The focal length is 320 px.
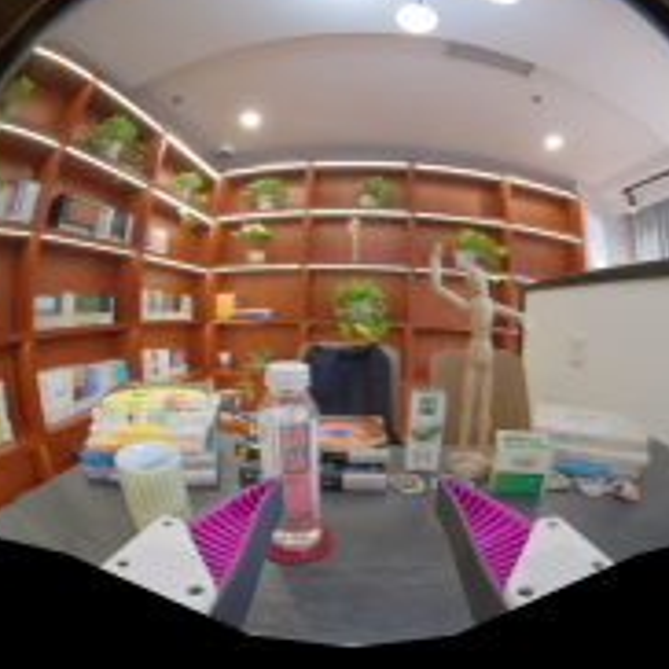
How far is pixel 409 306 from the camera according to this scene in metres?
2.265

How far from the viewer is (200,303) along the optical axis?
2607 millimetres

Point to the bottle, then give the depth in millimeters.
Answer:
(295, 461), 258 millimeters

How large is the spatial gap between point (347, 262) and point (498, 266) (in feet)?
3.785

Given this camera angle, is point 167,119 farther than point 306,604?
Yes

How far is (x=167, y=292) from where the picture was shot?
2.233 m

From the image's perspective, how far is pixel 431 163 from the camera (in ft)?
7.147

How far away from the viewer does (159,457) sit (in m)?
0.311

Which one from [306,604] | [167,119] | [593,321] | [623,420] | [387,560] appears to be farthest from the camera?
[167,119]

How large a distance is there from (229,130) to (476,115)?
1.772m

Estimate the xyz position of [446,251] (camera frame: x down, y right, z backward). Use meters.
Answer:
(-0.665, 0.873, -2.375)

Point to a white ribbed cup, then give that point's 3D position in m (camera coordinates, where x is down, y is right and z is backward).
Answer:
(152, 487), at (0.145, -0.183, -0.251)

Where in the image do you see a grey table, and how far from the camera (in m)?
(384, 578), 0.229 m

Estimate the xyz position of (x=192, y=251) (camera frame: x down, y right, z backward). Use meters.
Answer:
(-0.734, -1.241, -2.555)

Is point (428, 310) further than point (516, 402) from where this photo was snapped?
Yes

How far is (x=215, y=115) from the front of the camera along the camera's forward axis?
5.794ft

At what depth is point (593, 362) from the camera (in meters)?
0.732

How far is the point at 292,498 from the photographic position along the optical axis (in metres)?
0.259

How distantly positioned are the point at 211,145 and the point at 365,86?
135.4 centimetres

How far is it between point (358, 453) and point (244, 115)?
232.0 centimetres
